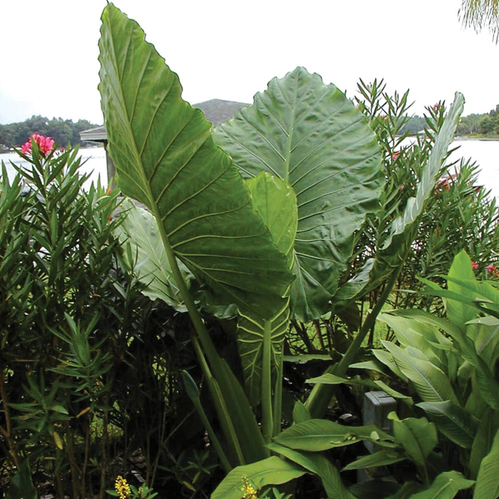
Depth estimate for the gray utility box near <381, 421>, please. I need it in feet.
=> 10.7
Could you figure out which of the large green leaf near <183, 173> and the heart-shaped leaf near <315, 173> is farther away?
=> heart-shaped leaf
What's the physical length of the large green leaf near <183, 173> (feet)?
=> 4.2
